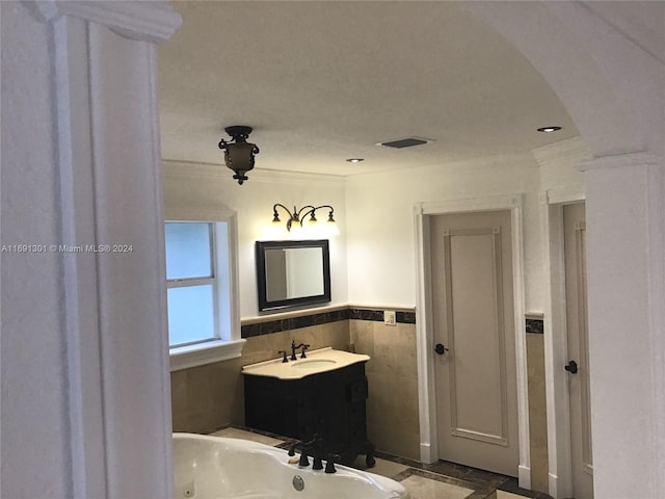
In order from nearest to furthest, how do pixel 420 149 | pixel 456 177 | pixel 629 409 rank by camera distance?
pixel 629 409
pixel 420 149
pixel 456 177

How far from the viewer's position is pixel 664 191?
1725 mm

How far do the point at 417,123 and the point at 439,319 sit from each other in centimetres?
211

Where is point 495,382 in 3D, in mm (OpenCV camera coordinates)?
(1164, 949, 4398)

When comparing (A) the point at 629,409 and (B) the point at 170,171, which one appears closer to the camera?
(A) the point at 629,409

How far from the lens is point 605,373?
5.74ft

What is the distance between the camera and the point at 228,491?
3.45 m

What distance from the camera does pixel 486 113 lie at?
275cm

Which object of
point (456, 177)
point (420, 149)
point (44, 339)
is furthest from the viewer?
point (456, 177)

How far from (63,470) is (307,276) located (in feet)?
13.7

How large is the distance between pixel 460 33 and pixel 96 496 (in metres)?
1.47

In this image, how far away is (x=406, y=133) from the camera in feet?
10.4

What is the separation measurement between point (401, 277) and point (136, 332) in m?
4.20

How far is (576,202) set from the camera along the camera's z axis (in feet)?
12.0

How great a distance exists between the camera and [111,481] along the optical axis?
2.06ft

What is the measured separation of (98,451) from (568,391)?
3.74 meters

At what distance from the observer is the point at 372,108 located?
2.56 metres

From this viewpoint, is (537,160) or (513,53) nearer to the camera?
(513,53)

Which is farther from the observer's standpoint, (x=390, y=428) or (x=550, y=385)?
(x=390, y=428)

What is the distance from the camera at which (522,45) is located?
138cm

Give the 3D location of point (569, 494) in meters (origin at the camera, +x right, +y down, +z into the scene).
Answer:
(1.50, 1.54, 3.88)

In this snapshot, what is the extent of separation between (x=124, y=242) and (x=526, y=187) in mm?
3749

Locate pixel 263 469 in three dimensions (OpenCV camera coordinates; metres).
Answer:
(-0.38, 1.20, 3.37)
